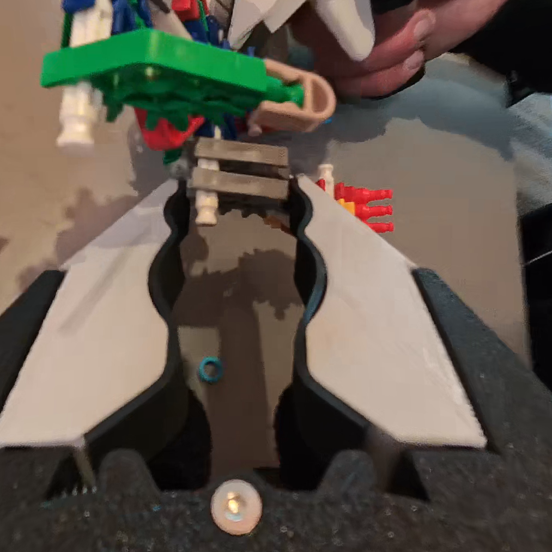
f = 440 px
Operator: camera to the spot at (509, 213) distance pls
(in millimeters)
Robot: 291 mm
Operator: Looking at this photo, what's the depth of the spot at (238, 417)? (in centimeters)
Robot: 17.9 cm
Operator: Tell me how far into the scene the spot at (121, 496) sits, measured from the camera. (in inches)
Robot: 2.1 in
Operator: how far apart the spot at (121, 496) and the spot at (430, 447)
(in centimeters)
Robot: 4.2 cm
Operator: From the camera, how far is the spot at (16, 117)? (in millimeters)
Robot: 176 mm
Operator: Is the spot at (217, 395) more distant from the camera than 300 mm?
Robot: no
